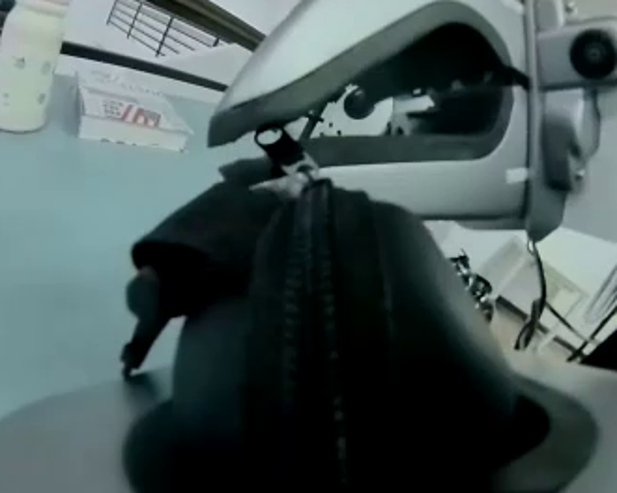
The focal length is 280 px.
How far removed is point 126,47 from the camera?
4399 millimetres

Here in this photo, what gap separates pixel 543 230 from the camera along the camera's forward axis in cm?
9.6

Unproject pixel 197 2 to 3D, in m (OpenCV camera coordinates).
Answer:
(-0.336, -0.641, 0.592)

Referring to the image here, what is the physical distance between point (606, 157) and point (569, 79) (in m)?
0.04

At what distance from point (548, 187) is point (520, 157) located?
21mm

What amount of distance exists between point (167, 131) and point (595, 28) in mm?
495

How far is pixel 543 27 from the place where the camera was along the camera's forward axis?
62 mm

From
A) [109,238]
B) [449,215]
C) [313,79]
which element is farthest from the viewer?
[109,238]

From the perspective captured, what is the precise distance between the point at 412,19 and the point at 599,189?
0.327 feet

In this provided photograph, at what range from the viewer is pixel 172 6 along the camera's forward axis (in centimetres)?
57.1

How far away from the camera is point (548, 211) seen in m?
0.09

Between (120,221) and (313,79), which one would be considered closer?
(313,79)

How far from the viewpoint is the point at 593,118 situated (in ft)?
0.21

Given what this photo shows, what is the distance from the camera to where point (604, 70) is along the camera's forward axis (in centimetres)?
5.2

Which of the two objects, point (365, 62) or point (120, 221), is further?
point (120, 221)

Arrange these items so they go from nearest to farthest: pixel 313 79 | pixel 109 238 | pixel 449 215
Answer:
pixel 313 79 → pixel 449 215 → pixel 109 238

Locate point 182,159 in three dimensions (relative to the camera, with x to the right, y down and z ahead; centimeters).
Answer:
(-20.4, -13.2, 42.7)

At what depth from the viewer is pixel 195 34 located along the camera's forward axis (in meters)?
3.94

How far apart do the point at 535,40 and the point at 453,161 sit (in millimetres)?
63

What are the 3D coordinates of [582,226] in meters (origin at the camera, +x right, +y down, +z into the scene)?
(0.114, -0.004, 0.085)

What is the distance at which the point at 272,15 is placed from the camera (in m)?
3.42
